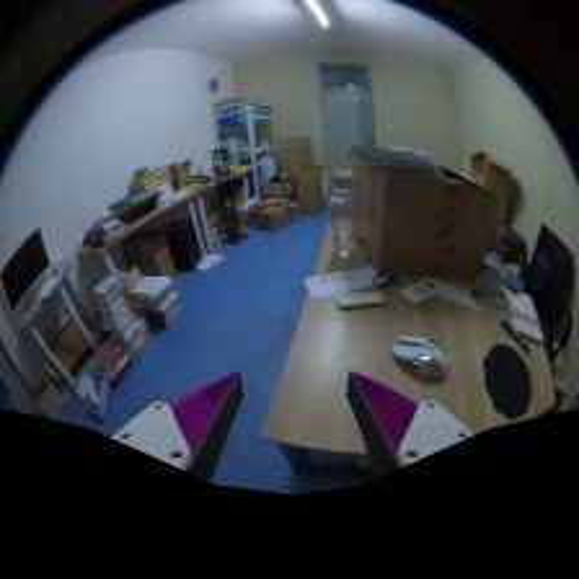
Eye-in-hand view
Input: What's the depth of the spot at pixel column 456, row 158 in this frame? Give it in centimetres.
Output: 251.3 centimetres.
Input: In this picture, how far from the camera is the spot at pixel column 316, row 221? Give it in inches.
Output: 117.3 inches.
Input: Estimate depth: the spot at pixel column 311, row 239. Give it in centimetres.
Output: 252.6 centimetres.
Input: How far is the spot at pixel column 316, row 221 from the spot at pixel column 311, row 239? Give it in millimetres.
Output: 590 millimetres.
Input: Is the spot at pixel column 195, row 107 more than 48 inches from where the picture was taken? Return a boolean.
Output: True
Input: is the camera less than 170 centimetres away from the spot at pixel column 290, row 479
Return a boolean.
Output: True
